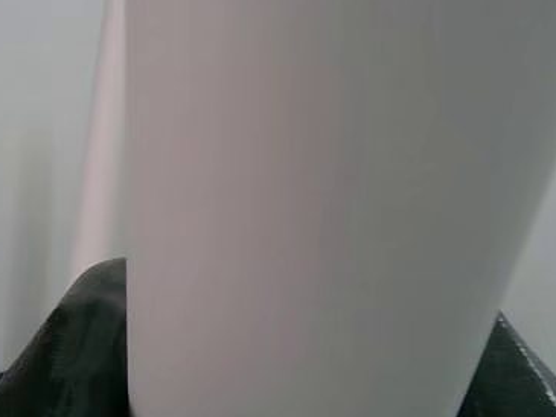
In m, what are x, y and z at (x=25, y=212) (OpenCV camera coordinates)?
(-0.190, 0.002, 0.450)

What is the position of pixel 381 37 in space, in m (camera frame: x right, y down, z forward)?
(0.008, -0.013, 0.050)

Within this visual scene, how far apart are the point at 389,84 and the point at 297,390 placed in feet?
0.086

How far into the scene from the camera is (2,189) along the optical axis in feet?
1.428

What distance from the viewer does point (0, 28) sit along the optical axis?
0.407 metres

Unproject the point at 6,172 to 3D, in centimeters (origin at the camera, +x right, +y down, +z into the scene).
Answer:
(-19.7, -2.7, 43.4)

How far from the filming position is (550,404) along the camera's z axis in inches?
2.47

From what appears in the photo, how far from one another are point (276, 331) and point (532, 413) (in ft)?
0.089

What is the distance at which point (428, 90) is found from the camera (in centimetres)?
5.2

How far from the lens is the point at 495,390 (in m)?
0.063

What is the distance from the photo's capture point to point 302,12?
5.1cm

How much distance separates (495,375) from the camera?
6.4 cm

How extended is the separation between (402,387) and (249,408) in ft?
0.044

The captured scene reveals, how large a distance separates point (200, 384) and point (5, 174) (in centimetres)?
42.7

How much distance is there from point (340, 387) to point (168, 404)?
16 mm

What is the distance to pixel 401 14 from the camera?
50 mm

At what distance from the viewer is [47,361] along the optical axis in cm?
6.0
